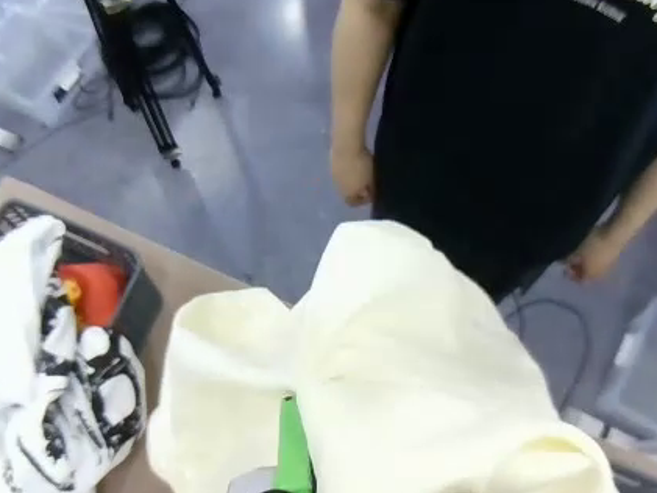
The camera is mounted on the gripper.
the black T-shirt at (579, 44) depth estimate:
0.43 m.
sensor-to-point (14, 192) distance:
0.77 m.
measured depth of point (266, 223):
1.70 m.
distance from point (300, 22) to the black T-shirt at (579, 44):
1.74 m.
